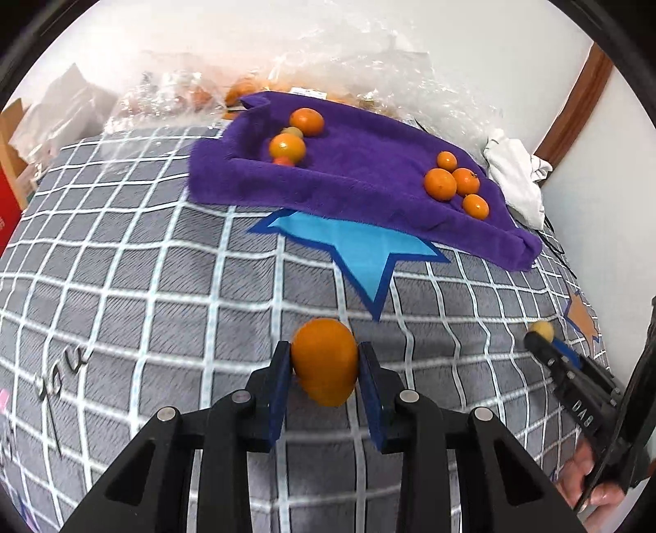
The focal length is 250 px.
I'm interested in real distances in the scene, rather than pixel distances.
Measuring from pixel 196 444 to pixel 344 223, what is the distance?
0.186 metres

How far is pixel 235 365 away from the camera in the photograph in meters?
0.127

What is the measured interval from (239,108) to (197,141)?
0.719ft

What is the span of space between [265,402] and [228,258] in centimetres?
11.2

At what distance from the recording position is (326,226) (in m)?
0.199

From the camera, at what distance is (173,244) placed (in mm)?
152

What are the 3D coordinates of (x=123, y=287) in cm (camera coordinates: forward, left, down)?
(12.9, 13.3, 0.2)

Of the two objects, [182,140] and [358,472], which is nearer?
[358,472]

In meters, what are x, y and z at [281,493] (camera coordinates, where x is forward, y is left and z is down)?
(0.095, 0.021, 0.107)

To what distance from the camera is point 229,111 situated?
0.284 m

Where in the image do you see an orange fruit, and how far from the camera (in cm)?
(325, 361), 10.4 cm

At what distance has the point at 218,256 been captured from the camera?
0.525ft

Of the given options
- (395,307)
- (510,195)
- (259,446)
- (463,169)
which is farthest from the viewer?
(510,195)

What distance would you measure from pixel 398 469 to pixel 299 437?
6.3 centimetres

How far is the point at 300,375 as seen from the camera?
0.109 metres

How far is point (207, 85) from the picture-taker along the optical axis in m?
0.231

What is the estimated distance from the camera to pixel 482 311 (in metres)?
0.197

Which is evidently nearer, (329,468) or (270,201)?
(329,468)

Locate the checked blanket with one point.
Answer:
(144, 295)
